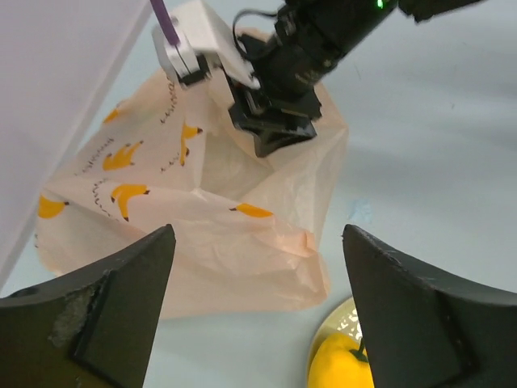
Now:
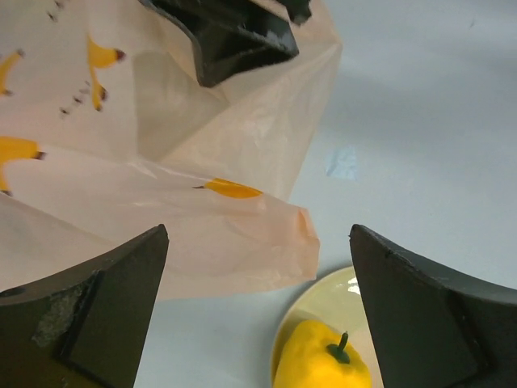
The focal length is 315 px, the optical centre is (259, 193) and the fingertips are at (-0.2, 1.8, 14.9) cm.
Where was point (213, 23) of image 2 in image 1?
[267, 130]
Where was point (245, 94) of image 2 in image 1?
[285, 164]
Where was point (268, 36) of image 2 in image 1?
[297, 130]
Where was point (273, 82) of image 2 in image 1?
[303, 154]
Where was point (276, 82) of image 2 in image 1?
[305, 155]
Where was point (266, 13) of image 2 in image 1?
[295, 116]
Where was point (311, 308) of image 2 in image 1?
[338, 326]
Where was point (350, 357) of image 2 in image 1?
[367, 358]
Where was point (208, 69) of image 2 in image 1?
[263, 147]
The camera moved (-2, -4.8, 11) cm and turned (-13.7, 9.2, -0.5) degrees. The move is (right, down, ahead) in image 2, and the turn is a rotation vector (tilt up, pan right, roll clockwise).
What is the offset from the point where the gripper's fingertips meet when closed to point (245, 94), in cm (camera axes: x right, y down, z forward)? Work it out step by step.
Match in image 1: (285, 164)
Lens distortion: small, but the point shifts too little to triangulate reliably
Depth by eye ≈ 31.6 cm
Right of the camera = (x - centre x) * depth / focal length = (245 - 259) * 31.6 / 315 = -1.4 cm
Down from the camera = (y - centre y) * depth / focal length = (94 - 193) * 31.6 / 315 = -9.9 cm
Offset = (right, down, depth) - fingertips = (-1.4, -9.9, 31.6) - (-0.2, 1.8, 14.9) = (-1.2, -11.7, 16.7) cm
Between the fingers? no
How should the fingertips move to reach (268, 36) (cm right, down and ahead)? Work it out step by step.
Match in image 1: (297, 130)
Lens distortion: too large to triangulate
Depth by eye ≈ 17.9 cm
Right of the camera = (x - centre x) * depth / focal length = (268 - 259) * 17.9 / 315 = 0.5 cm
Down from the camera = (y - centre y) * depth / focal length = (36 - 193) * 17.9 / 315 = -8.9 cm
Offset = (right, down, depth) - fingertips = (0.5, -8.9, 17.9) - (-0.2, 1.8, 14.9) = (0.7, -10.7, 3.0) cm
Between the fingers? no
